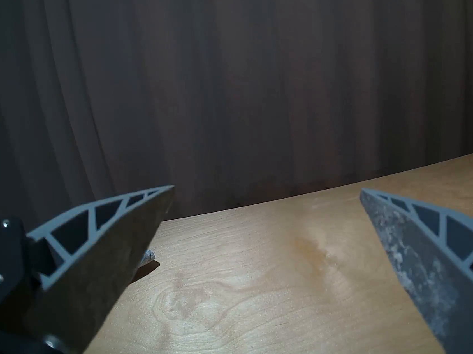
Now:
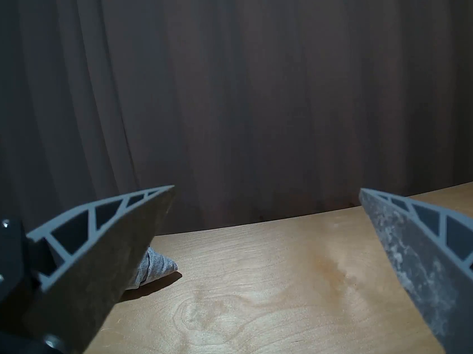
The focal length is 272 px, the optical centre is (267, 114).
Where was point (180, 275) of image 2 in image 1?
[157, 264]
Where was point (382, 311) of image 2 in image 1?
[365, 289]
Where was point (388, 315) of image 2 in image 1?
[371, 292]
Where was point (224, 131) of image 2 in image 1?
[198, 118]
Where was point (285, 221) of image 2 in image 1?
[263, 205]
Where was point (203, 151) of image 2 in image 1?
[177, 140]
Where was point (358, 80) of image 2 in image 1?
[332, 65]
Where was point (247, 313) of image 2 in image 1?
[229, 298]
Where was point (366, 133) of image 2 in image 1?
[340, 117]
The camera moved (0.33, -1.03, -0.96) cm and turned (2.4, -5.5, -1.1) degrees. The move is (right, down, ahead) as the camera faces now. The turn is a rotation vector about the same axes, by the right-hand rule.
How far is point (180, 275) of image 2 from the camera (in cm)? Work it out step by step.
Same point in image 1: (157, 264)
Lens distortion: too large to triangulate
Depth: about 37.3 cm
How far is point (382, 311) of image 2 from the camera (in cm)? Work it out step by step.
Same point in image 1: (365, 289)
Lens distortion: too large to triangulate
Depth: about 27.2 cm
